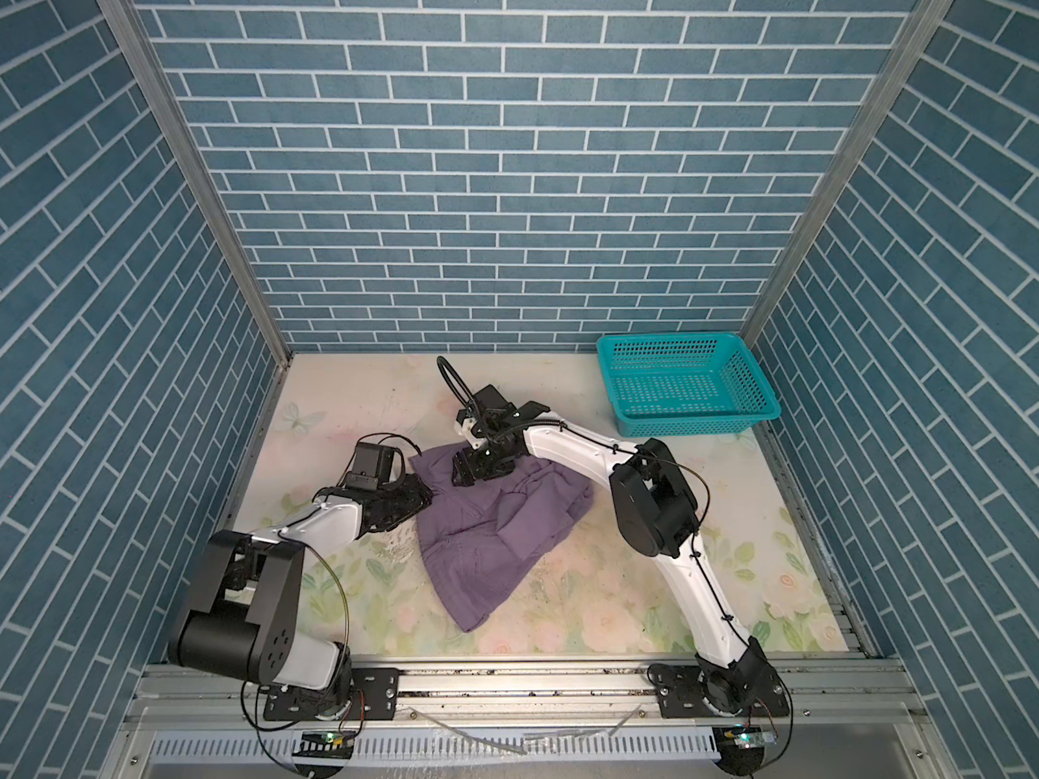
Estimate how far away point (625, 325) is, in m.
1.206
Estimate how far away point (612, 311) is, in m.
1.169
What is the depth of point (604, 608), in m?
0.846
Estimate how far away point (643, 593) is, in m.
0.859
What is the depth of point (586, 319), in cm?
119.1
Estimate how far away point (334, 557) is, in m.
0.898
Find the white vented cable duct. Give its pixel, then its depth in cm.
(231, 750), 71.1 cm
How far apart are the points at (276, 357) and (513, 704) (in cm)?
97.0
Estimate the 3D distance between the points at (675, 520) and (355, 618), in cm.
56.7
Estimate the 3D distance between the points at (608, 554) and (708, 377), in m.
0.555
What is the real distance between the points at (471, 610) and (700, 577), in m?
0.379
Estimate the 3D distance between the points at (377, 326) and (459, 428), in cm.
42.6
